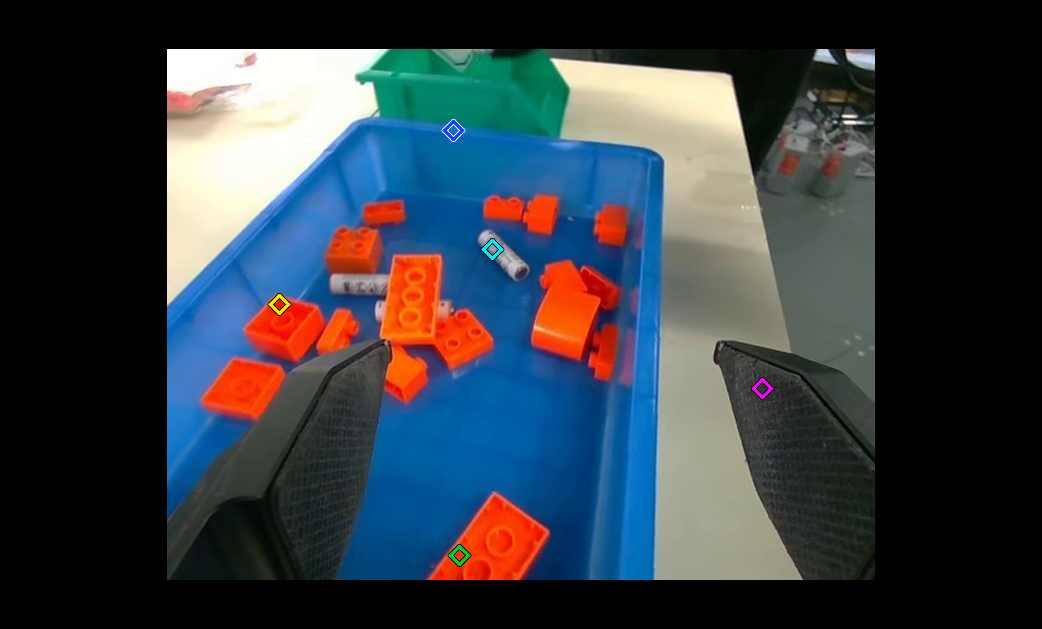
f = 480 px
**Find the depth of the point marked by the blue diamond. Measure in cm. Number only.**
34.7

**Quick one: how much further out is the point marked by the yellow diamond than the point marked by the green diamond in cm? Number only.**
8.1

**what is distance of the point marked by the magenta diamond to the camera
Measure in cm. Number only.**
8.5

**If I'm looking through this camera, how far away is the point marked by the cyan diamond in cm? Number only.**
31.7

